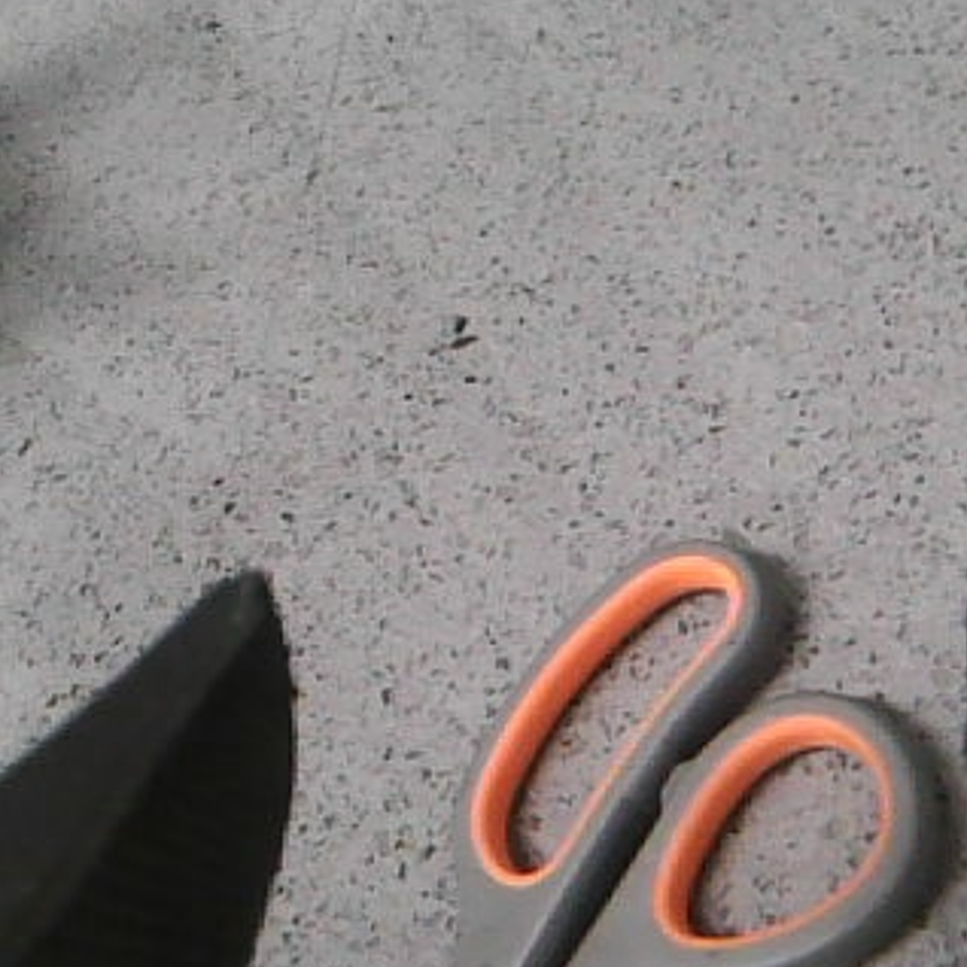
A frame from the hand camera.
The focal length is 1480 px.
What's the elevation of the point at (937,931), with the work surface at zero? 0.0 centimeters
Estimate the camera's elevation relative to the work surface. 23.8 centimeters
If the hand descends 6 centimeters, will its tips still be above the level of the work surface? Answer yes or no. Yes
